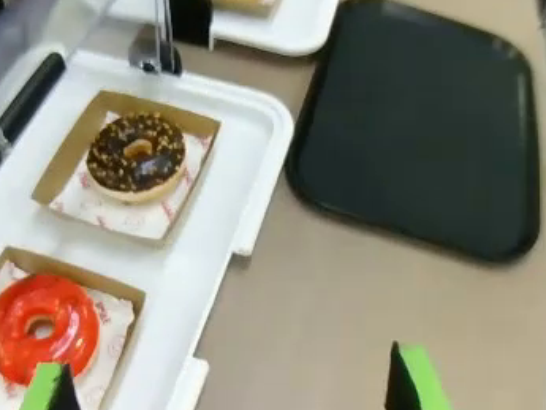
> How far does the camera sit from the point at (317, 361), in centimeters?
45.3 centimeters
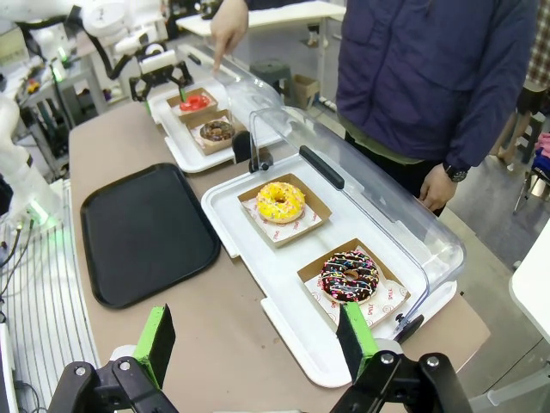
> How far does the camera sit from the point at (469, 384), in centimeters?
100.3 centimeters
